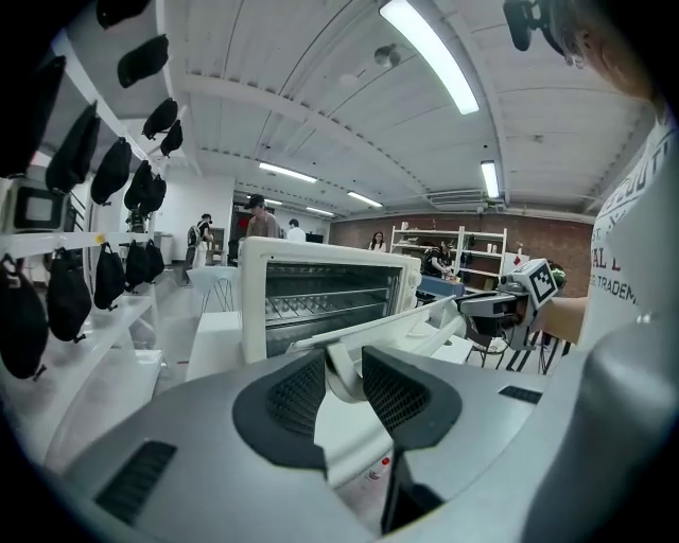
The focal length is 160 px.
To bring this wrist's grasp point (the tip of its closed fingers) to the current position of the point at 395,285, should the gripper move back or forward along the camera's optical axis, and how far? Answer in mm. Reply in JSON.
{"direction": "forward", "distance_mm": 290}

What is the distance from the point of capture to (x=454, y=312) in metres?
0.24

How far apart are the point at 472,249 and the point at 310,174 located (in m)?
4.22

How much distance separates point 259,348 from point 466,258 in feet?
13.36

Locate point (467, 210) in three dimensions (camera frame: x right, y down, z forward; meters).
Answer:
(3.131, -1.459, 3.205)

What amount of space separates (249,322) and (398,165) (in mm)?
3517

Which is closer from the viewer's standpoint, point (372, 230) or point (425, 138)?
point (425, 138)

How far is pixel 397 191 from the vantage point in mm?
3925

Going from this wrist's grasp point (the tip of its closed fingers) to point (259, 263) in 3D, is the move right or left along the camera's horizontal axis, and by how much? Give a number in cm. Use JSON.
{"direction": "left", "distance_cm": 11.1}

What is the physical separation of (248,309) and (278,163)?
13.356ft

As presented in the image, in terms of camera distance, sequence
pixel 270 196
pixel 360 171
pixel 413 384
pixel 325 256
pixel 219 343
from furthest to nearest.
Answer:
1. pixel 270 196
2. pixel 360 171
3. pixel 219 343
4. pixel 325 256
5. pixel 413 384

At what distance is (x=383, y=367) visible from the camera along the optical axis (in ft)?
0.27

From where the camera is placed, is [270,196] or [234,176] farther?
[270,196]

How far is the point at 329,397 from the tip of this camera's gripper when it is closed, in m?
0.23

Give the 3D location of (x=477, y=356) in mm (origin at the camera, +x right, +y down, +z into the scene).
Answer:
(1765, 1124, 1521)

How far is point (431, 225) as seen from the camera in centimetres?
389.3

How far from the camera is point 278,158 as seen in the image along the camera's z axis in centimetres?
290.3

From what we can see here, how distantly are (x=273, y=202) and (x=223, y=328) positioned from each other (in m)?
5.21

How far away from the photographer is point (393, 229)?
14.976 ft

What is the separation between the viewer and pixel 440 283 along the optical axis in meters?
2.14

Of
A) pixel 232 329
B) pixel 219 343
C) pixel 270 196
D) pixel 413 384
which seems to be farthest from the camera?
pixel 270 196

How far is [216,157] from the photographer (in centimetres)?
255.5

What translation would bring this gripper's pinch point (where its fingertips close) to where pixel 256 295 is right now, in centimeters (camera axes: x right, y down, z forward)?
(-11.9, -1.9, 8.7)

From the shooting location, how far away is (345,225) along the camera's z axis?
5.22 meters

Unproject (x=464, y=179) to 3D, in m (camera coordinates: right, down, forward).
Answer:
(2.537, -1.844, 2.536)

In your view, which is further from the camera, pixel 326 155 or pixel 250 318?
pixel 326 155

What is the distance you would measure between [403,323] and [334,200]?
5.04m
